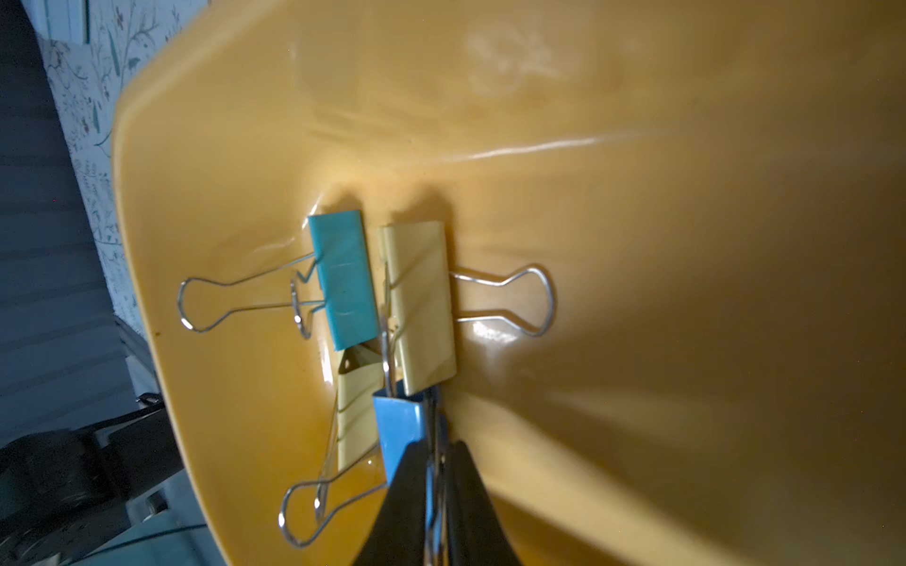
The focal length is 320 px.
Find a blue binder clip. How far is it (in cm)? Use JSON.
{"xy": [399, 421], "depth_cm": 10.5}
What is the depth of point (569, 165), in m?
0.077
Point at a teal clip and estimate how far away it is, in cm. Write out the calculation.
Location: (344, 278)
Edges: (320, 284), (370, 275)
Size in the image = √((370 − 320)² + (284 − 275)²) = 51 px
Physical size ≈ 1.9 cm
Distance from the camera = focal length × physical size ÷ size in the image = 320 × 1.9 ÷ 51 = 11.9 cm
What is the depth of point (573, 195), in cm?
7.8
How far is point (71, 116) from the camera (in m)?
0.383
